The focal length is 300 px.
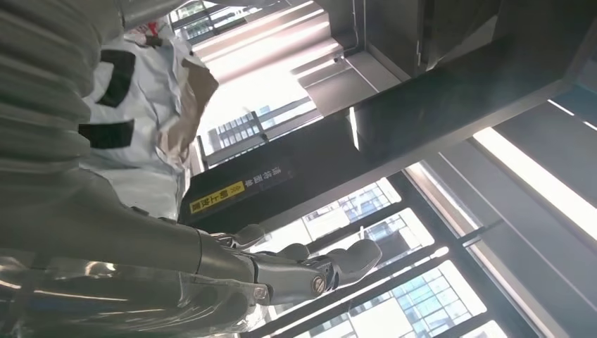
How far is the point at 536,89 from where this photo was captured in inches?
17.62
